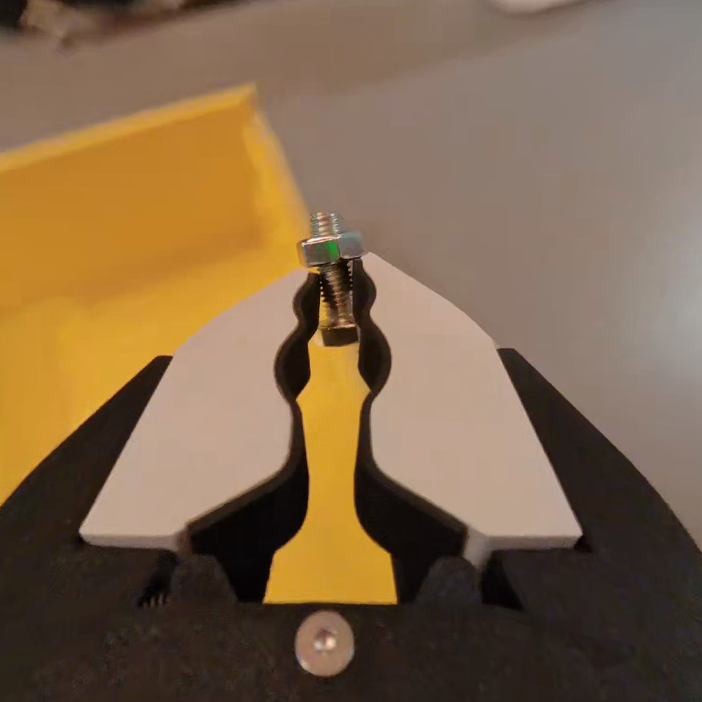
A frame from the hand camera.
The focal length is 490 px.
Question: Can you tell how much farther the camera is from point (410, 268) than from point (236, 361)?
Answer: 23.7 cm.

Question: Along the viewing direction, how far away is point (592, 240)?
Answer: 33.4 cm.

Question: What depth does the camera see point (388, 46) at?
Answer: 40.4 cm.

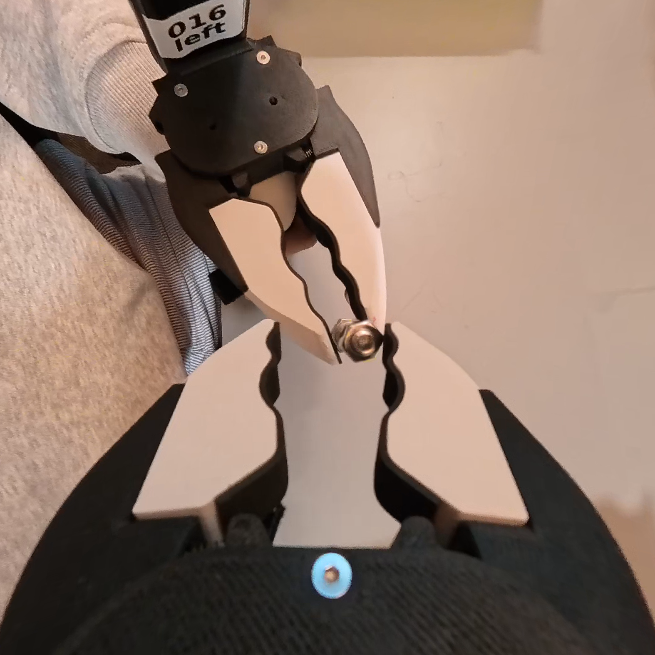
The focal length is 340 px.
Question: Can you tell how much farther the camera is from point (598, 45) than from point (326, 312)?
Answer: 7.1 cm.

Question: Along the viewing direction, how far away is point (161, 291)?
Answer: 31.9 cm.

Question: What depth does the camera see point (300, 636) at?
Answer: 4.2 cm.

